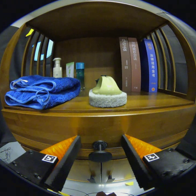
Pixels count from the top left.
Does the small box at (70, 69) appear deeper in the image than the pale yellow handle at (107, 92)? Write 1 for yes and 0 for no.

1

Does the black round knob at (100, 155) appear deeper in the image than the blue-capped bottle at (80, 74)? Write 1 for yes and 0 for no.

0

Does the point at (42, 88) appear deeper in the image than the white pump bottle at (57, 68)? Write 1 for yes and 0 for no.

0

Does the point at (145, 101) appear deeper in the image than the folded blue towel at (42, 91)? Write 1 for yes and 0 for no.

1

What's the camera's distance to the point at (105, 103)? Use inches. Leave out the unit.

5.7

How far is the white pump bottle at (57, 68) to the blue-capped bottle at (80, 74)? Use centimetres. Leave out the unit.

11.4

